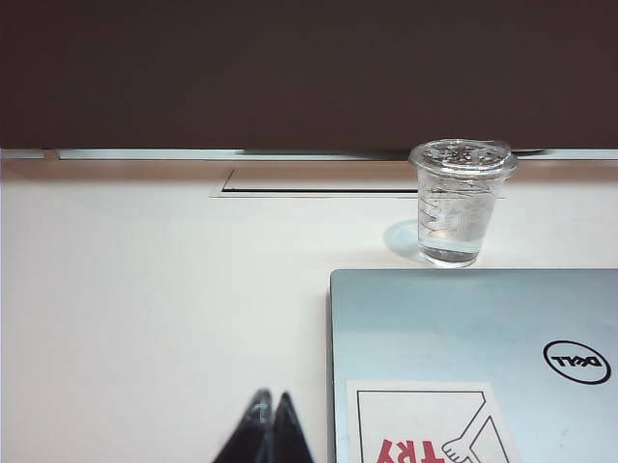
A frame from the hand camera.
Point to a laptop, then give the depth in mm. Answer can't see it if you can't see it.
463,328, 328 mm
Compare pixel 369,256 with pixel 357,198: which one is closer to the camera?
The nearer one is pixel 369,256.
